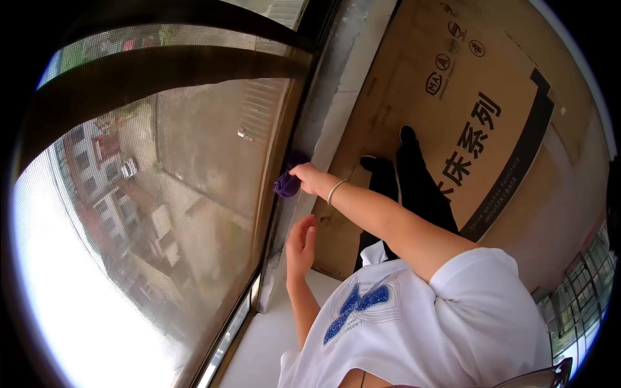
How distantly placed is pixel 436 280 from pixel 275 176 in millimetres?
488

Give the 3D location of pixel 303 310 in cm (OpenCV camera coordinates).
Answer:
(-3.3, 22.1, 38.4)

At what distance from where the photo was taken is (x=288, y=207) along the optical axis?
717 millimetres

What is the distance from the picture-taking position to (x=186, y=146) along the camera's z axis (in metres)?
6.123

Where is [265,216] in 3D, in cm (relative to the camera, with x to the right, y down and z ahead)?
(-18.2, 3.5, 67.1)

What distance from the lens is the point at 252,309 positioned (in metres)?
1.349

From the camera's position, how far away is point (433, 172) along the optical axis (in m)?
1.131

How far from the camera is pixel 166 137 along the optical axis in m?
6.326

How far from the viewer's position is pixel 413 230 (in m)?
0.271

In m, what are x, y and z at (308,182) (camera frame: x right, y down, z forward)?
(-0.023, -0.055, 0.465)

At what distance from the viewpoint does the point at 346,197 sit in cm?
38.4

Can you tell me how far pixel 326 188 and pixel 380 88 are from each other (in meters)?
0.879

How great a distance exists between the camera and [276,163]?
0.534 meters

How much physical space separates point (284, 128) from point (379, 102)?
0.781 meters

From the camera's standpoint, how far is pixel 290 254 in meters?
0.408

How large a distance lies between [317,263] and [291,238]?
1439 mm
